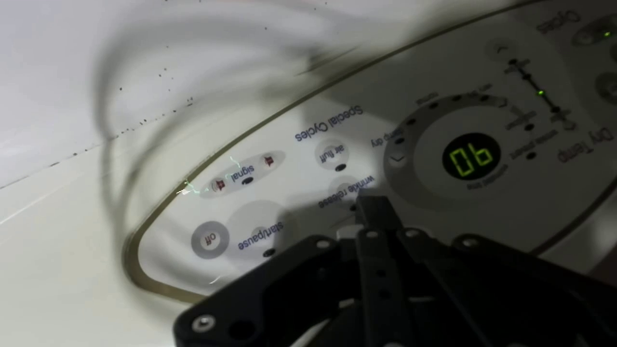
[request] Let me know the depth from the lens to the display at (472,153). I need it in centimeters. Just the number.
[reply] 19.5
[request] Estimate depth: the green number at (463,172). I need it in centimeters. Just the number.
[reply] 19.1
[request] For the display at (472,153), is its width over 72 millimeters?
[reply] no
